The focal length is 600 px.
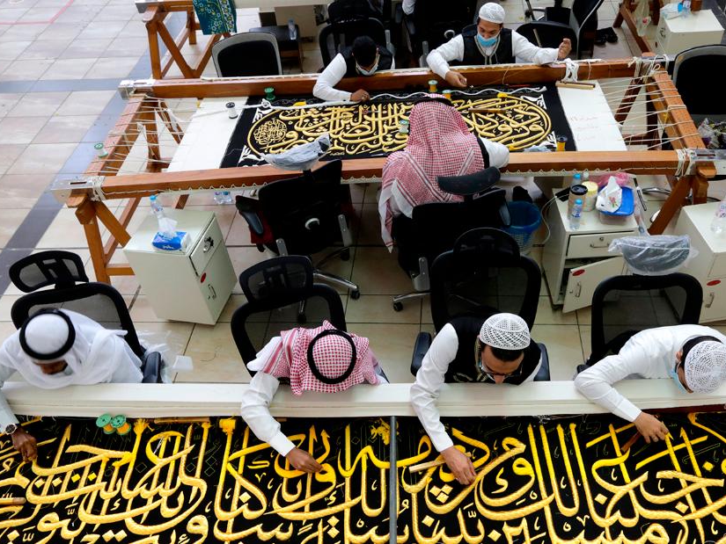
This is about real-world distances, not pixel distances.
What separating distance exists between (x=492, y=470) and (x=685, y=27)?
4.82 metres

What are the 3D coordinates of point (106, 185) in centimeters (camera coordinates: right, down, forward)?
(-152, -51, 365)

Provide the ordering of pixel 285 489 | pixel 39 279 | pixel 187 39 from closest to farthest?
pixel 285 489, pixel 39 279, pixel 187 39

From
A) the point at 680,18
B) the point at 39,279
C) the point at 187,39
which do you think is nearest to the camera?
the point at 39,279

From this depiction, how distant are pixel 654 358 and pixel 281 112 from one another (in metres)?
3.04

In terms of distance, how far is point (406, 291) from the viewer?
4.01 metres

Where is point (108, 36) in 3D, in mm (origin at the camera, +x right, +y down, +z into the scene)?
(-3114, -2895, 7533)

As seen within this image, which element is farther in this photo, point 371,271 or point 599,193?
point 371,271

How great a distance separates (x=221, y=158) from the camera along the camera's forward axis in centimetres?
396

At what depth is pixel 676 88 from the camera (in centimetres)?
407

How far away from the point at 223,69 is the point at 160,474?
365cm

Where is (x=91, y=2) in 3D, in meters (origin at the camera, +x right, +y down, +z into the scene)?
(-3.71, -3.71, 8.44)

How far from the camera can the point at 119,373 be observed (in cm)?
259

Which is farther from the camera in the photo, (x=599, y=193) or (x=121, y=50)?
(x=121, y=50)

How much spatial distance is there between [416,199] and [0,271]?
3177 mm

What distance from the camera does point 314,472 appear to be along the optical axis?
7.03ft

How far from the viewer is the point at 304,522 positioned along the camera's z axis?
205cm

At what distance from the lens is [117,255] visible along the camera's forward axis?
4.63 m

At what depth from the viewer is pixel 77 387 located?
2411 mm

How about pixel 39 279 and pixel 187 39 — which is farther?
pixel 187 39

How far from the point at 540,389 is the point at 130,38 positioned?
7.10 meters

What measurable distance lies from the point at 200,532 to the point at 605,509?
1360 millimetres

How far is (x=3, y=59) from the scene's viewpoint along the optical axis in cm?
721
